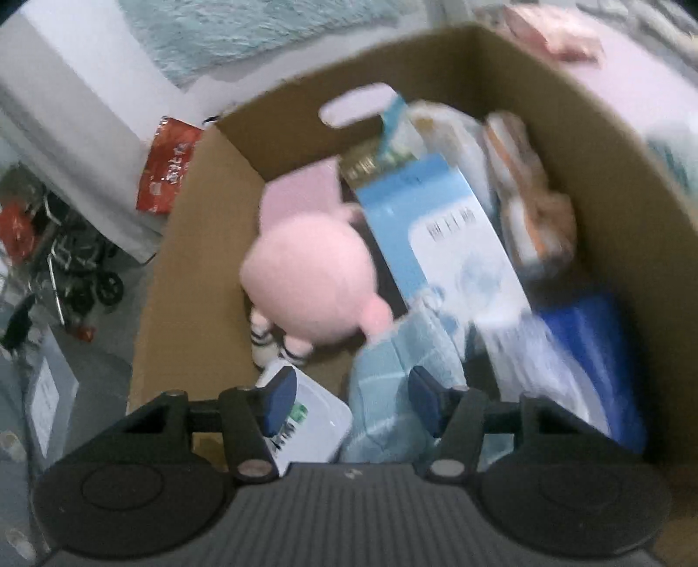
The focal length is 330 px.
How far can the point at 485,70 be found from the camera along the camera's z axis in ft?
0.78

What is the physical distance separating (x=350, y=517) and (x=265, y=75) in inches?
76.18

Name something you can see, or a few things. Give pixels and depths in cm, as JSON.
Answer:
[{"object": "blue-and-white packet", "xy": [441, 244], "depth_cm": 18.3}, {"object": "pink plush doll", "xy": [309, 283], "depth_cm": 19.9}, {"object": "cardboard box", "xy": [188, 244], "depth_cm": 21.3}]

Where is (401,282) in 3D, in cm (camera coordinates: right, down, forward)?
(2.7, -0.9, 18.5)

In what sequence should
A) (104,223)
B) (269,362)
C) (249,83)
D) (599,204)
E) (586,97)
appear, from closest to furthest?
(586,97), (599,204), (269,362), (104,223), (249,83)

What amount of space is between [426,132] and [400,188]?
63mm

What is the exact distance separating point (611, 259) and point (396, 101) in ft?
0.67

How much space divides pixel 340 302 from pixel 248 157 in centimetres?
22.2

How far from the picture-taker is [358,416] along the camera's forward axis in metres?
0.15

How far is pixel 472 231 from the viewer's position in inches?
7.06

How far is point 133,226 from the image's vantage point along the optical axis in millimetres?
1264

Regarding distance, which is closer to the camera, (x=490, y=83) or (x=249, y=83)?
(x=490, y=83)

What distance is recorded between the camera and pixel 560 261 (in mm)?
181

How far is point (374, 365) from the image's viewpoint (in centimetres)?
15.6

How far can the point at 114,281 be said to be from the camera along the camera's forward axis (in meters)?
1.37

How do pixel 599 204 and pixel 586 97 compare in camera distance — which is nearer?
pixel 586 97

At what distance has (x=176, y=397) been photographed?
0.289 feet

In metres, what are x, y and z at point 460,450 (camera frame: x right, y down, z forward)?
(0.024, 0.035, 0.066)
